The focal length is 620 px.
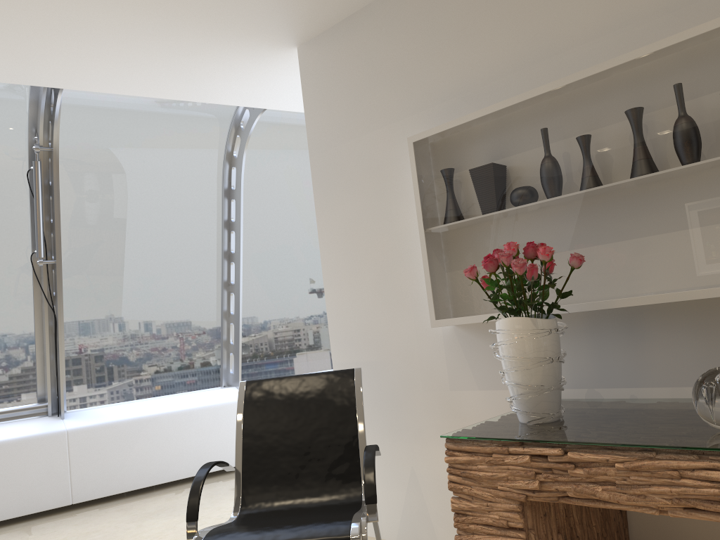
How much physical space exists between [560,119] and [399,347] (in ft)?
4.69

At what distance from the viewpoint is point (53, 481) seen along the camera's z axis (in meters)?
4.81

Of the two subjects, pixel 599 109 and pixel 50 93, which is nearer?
pixel 599 109

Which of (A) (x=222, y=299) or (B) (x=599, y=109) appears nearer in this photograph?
(B) (x=599, y=109)

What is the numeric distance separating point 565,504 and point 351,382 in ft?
4.04

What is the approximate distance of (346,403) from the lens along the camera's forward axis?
301 centimetres

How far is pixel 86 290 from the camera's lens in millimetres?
5334

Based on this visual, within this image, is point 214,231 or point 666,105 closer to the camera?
point 666,105

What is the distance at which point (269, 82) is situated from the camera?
431 centimetres

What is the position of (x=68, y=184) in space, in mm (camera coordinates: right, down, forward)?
(-2403, -704, 5142)

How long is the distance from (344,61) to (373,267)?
3.91 ft

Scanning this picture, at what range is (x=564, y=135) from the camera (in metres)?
2.46

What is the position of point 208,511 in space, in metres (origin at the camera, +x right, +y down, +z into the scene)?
(-1.07, 1.70, 4.38)

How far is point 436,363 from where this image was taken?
123 inches

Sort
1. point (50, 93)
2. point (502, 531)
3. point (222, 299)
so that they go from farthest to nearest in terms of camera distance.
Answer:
point (222, 299) > point (50, 93) > point (502, 531)

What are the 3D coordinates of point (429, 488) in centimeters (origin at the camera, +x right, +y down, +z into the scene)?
(35, 111, 317)

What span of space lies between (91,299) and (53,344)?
47cm

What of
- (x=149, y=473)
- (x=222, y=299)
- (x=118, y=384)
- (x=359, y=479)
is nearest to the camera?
(x=359, y=479)

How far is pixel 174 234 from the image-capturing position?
18.6ft

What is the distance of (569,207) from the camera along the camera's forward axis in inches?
96.5

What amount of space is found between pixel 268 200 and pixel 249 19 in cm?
281

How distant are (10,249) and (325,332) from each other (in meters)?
3.09

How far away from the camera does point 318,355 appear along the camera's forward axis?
6.71 m
